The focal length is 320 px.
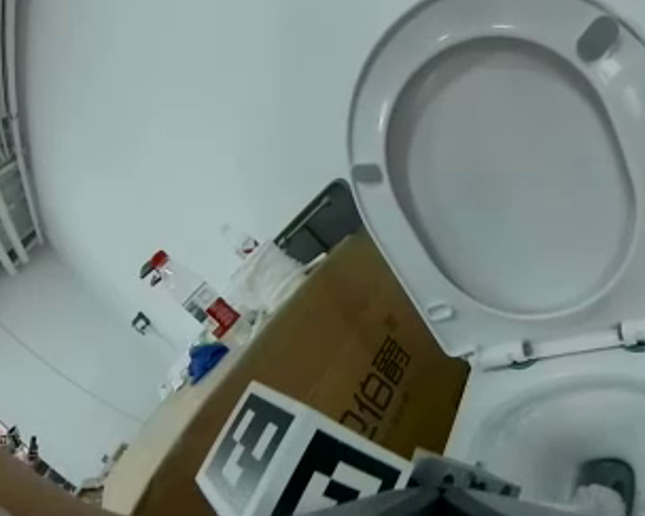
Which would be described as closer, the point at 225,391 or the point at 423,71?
the point at 423,71

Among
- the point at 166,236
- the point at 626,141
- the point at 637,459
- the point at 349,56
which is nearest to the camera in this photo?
the point at 626,141

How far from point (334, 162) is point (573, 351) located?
0.638 meters

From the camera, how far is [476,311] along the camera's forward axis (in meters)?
0.360

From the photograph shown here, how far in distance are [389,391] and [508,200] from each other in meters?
0.414

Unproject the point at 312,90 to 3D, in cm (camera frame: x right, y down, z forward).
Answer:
(-3.6, -35.7, 70.3)

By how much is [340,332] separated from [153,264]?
0.360 meters

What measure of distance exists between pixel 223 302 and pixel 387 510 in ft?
1.893

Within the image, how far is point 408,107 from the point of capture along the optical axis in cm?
31.8

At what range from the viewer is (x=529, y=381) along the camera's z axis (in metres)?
0.334

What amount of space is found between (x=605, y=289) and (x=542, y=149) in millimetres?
154

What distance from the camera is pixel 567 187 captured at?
24.6 cm

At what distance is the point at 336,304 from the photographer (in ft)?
1.865

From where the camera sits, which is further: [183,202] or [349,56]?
[183,202]

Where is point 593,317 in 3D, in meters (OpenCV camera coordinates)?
(0.293, 0.054, 0.265)

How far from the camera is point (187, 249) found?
1426 mm

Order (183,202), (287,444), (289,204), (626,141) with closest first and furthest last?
(287,444), (626,141), (289,204), (183,202)

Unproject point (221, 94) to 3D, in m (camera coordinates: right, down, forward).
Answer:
(-0.273, -0.418, 0.858)

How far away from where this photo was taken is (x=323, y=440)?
0.124 metres

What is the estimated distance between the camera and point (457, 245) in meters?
0.350

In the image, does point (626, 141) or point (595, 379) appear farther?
point (595, 379)

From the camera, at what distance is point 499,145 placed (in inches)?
10.93

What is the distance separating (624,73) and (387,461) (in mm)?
320
